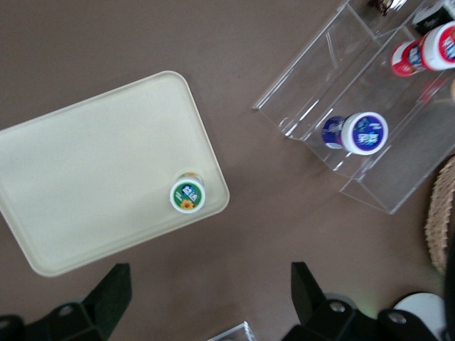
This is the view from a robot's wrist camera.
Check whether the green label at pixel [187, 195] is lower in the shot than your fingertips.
No

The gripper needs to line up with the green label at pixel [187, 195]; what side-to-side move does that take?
Left: 58 millimetres

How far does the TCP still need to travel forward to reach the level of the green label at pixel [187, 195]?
265 millimetres

